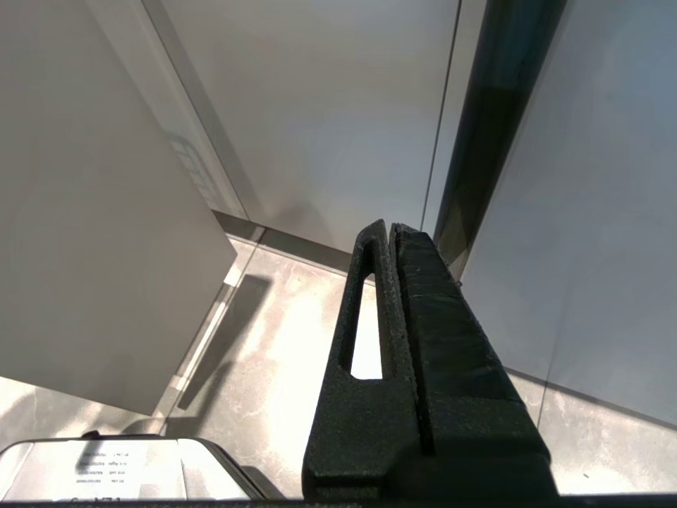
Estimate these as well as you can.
Work out how far point (42, 454) is from the camera's viewpoint. Answer in inches.
Answer: 21.5
Work out how far point (524, 198) is from the camera's viewpoint. Answer in inches.
Answer: 15.4
Work out how far point (322, 294) is from the camera's viewpoint. Answer in inches.
Answer: 34.5
Work out how far point (499, 163) is from the camera's viewpoint. Answer in inches.
Answer: 14.8
Work out how far point (257, 82) is from the camera's viewpoint. Answer in inches.
Answer: 19.8
